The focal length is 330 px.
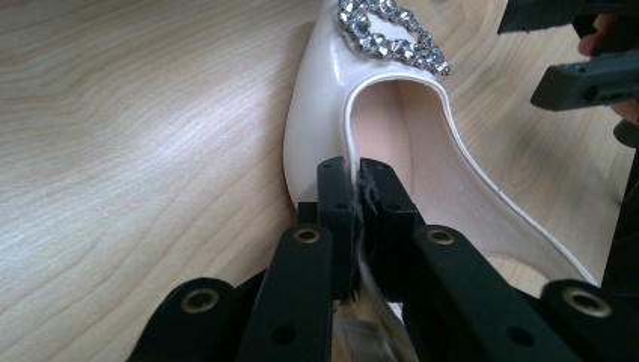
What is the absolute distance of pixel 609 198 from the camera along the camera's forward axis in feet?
1.049

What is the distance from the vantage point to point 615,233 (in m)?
0.322

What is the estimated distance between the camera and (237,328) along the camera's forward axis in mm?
60

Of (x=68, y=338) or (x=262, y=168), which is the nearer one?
(x=68, y=338)

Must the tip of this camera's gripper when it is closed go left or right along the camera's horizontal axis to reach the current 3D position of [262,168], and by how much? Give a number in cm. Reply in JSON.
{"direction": "left", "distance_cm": 3.5}

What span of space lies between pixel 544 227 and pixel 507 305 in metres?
0.239

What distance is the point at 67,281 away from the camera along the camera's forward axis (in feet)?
0.332

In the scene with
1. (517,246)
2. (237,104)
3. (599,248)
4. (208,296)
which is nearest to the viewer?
(208,296)

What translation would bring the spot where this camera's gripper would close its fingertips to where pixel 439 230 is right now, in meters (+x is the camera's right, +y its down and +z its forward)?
(0.017, 0.005, -0.037)

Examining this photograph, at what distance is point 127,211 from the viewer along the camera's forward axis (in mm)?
114

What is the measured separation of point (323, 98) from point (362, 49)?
0.026 m

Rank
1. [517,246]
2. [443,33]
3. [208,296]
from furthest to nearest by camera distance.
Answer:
[443,33] > [517,246] > [208,296]

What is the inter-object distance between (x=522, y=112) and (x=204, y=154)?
26.2 cm

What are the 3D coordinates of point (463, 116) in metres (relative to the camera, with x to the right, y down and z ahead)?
(0.102, -0.044, 0.227)

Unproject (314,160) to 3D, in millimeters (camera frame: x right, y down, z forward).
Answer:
(-1, -7, 123)

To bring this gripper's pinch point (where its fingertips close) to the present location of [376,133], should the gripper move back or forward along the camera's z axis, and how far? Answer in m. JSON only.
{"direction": "forward", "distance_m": 0.054}

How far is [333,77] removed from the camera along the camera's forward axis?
5.10 inches

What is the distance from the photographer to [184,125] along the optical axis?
0.429 ft

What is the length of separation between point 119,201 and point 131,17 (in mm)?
75

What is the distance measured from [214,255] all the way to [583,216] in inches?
12.43

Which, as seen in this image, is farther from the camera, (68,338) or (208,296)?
(68,338)

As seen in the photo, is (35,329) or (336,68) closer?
(35,329)

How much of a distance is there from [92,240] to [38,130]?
0.133ft

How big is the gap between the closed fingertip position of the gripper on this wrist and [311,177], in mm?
18

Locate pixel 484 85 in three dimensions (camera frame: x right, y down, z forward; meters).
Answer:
(0.129, -0.074, 0.252)

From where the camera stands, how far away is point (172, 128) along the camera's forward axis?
0.128 m

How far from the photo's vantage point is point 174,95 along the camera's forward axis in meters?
0.132
